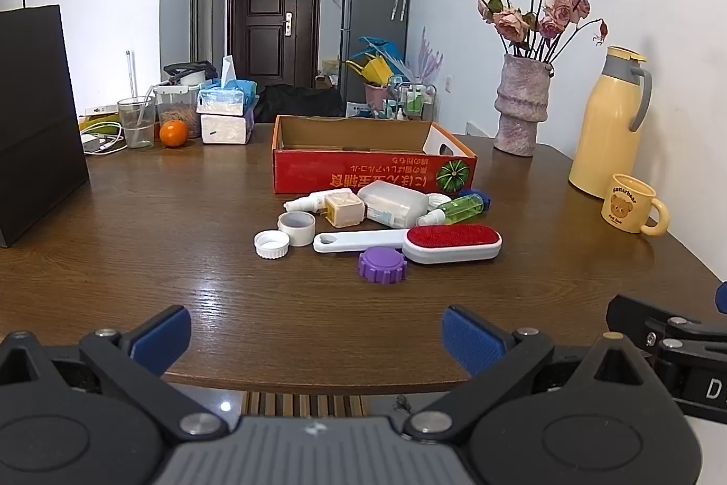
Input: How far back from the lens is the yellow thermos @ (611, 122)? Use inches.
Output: 23.8in
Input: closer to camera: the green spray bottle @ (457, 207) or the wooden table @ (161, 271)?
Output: the wooden table
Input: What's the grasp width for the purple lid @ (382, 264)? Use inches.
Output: 2.1in
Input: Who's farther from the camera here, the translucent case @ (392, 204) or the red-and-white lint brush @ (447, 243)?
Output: the translucent case
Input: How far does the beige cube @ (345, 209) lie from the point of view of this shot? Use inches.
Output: 20.3in
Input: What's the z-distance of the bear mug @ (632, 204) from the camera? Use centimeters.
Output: 52.1cm
